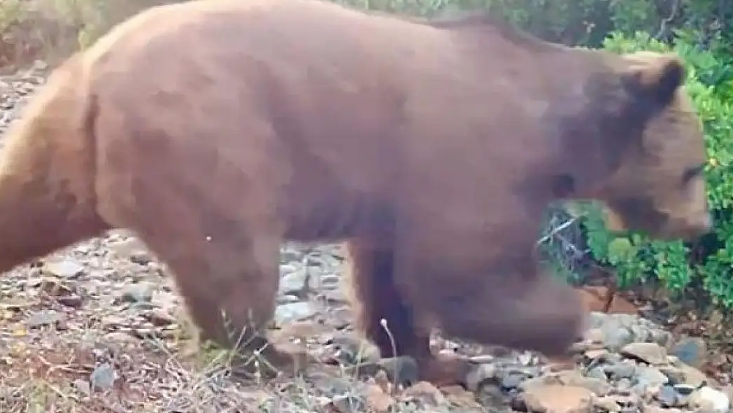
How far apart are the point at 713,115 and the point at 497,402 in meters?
1.71

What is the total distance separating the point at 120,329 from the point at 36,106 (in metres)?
0.82

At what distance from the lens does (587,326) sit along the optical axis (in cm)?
436

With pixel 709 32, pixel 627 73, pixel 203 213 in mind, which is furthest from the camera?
pixel 709 32

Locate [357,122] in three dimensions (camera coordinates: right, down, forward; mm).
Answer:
(-27, -239, 3853)

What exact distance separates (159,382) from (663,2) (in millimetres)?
3343

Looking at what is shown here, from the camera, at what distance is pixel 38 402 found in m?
3.33

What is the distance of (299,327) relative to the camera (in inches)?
186

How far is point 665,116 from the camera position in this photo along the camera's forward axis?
431cm

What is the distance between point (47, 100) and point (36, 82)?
438 centimetres

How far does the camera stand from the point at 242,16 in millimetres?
3800

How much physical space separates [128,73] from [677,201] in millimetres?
1904

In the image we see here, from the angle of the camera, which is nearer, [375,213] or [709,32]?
[375,213]

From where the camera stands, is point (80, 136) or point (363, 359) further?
point (363, 359)

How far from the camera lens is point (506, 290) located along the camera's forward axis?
4048 millimetres

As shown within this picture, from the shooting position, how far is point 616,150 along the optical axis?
4.32 metres

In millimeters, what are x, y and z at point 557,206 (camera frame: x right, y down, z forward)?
(765, 1, 5384)

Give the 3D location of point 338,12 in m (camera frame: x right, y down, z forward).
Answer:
(-0.08, -0.57, 3.98)

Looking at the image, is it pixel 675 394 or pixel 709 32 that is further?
pixel 709 32

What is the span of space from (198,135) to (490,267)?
0.99 m

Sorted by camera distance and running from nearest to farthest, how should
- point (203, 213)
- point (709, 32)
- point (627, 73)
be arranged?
1. point (203, 213)
2. point (627, 73)
3. point (709, 32)

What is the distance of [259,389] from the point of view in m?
3.77

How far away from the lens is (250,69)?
3.70 metres
